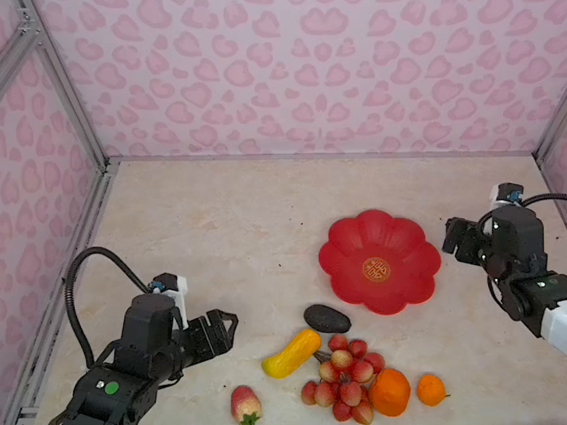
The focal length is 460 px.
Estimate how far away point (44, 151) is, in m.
1.03
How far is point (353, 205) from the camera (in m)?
1.13
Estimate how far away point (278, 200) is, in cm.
114.7
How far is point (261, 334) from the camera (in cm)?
92.3
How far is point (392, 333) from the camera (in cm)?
92.3
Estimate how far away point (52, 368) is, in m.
0.89
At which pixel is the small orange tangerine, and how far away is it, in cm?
(430, 388), 81.1 cm
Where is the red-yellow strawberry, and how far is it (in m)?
(246, 405), 0.792 m
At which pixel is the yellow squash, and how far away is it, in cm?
(278, 365), 84.1 cm
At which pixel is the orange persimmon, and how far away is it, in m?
(390, 390), 0.792 m
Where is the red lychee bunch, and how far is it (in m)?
(348, 372), 0.796 m
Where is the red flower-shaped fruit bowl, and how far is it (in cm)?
(382, 263), 102.3 cm
